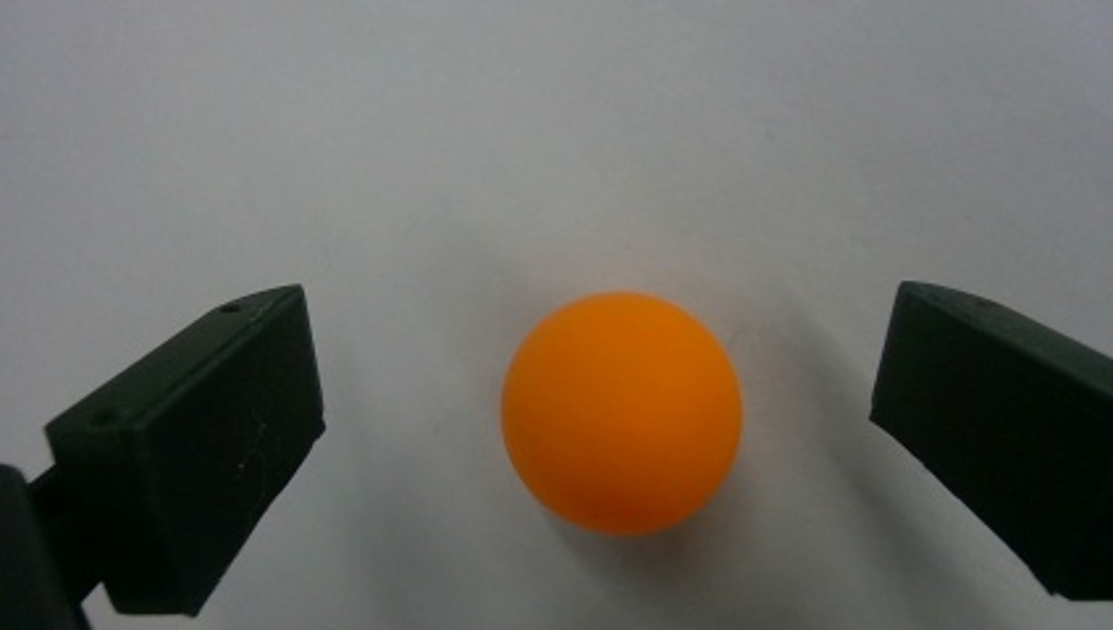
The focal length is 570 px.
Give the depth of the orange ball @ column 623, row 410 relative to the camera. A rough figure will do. 3 inches.
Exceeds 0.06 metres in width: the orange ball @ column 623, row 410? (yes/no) No.
